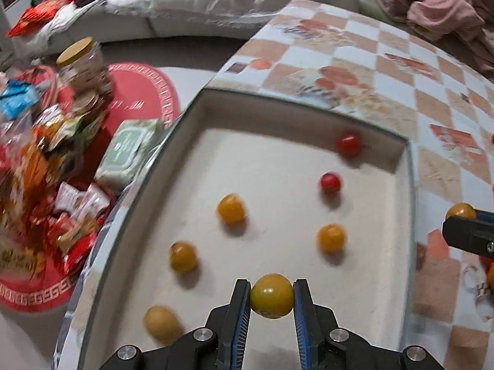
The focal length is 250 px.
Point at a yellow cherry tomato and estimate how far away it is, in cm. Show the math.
Pixel: (272, 297)
Endpoints: (272, 273), (272, 319)
Apparent size = 319 - 273 = 46 px
Actual size ~ 2.2 cm
Distance = focal length * actual size / apparent size = 250 * 2.2 / 46 = 12.0 cm
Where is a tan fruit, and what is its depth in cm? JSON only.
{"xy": [162, 323], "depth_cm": 14.3}
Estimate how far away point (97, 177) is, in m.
0.366
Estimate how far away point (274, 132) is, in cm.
23.8
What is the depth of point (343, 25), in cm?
36.0
